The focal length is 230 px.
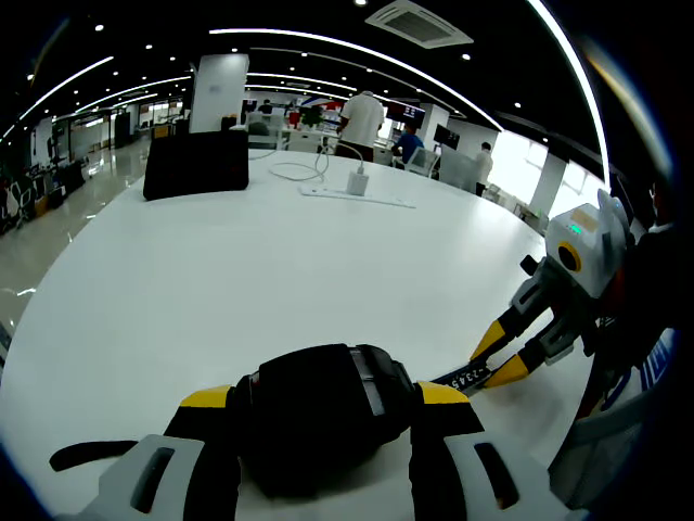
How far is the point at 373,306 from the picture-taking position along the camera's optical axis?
233mm

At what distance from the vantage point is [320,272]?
25.9cm

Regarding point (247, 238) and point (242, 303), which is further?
point (247, 238)

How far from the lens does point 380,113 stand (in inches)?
97.67

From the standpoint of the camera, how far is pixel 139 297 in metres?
0.168

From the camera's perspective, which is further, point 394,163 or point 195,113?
point 195,113

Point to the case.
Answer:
(322,415)

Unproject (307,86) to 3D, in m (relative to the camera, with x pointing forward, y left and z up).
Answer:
(4.921, 0.737, 5.390)

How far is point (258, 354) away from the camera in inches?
6.47

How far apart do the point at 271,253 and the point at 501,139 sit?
22.519 ft

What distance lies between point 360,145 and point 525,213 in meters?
4.214

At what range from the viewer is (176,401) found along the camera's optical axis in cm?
11.4

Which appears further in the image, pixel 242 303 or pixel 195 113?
pixel 195 113

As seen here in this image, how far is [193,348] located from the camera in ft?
0.495

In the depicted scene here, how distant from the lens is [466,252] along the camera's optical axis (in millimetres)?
408

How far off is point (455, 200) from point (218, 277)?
947 millimetres

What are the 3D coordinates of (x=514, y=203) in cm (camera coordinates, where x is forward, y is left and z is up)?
(408.2, -436.0, 173.1)

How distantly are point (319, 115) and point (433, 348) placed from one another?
12.487 feet
